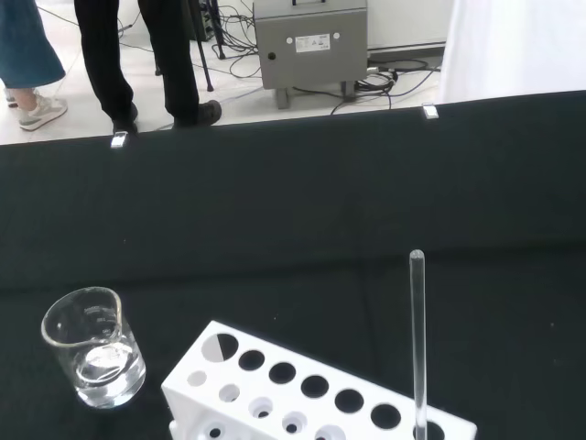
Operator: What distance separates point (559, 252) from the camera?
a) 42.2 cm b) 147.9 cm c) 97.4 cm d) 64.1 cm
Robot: d
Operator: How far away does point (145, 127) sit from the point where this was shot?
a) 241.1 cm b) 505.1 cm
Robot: a
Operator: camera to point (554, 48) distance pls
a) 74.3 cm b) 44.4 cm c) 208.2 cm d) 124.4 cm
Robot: d
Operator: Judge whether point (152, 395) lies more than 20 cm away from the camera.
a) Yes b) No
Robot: a
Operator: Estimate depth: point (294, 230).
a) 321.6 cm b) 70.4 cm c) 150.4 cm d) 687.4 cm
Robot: b
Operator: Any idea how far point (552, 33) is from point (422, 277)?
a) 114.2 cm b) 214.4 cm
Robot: a
